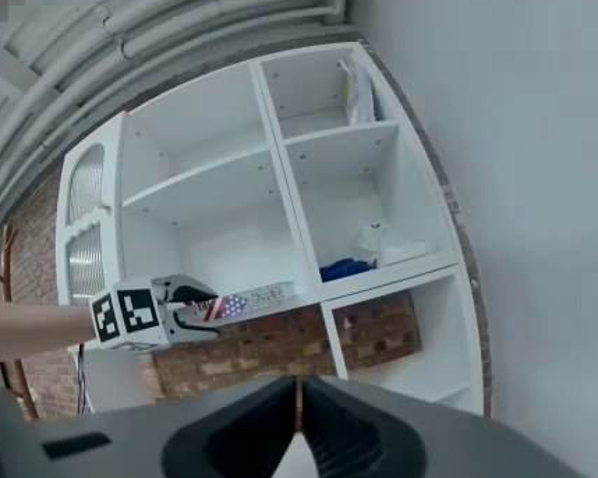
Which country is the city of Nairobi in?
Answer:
Nairobi is in Kenya.
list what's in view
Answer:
white shelves, brick wall, ceiling pipes, arm, gripper with black-and-white markers, flat patterned item, dark blue item, white plastic-looking bags
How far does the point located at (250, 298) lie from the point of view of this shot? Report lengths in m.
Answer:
0.356
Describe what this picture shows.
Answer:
A wide-angle wrist-camera view of a tall white shelving unit against a brick wall, with an arm reaching in from the left with a marker-covered gripper that's holding a flat item with a stars-and-stripes pattern.
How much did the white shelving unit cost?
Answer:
Can't tell from a photo.
